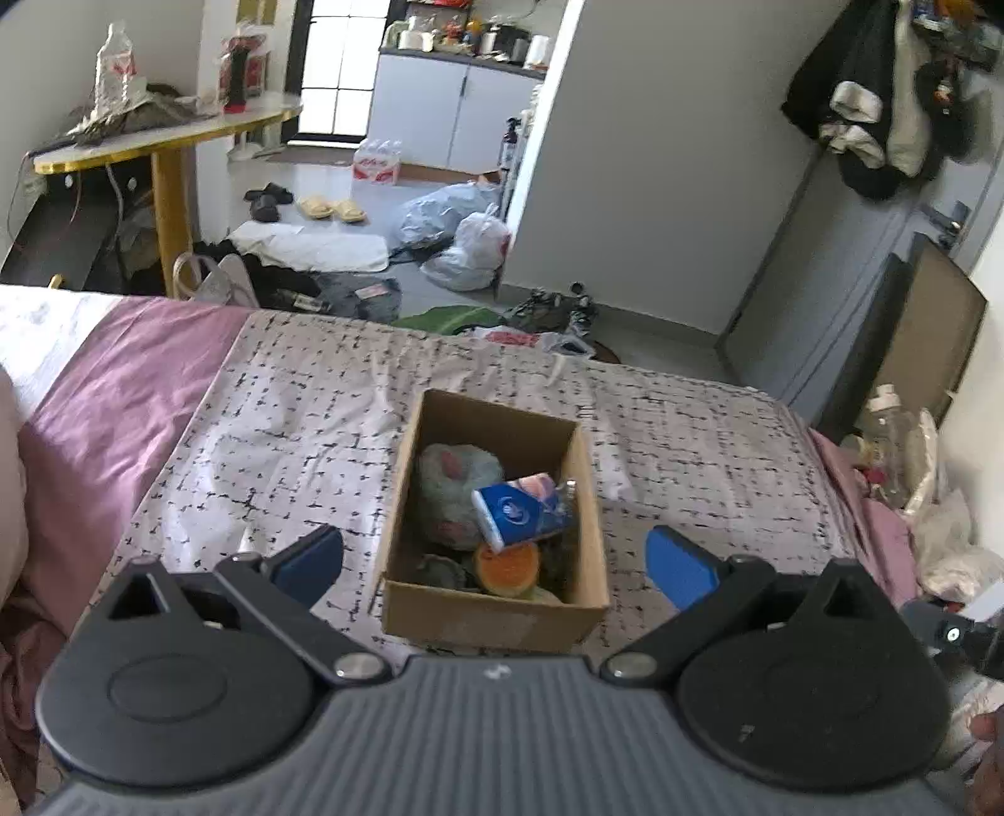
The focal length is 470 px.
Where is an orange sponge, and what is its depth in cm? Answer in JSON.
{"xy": [507, 564], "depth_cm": 35.0}
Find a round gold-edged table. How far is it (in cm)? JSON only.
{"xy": [164, 134], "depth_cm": 47.0}
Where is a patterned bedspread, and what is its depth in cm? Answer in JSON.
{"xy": [282, 415], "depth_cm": 49.2}
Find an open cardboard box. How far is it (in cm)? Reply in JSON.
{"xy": [583, 477], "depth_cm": 39.9}
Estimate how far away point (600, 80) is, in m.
1.080
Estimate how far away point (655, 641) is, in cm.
6.5
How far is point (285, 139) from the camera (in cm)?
253.4
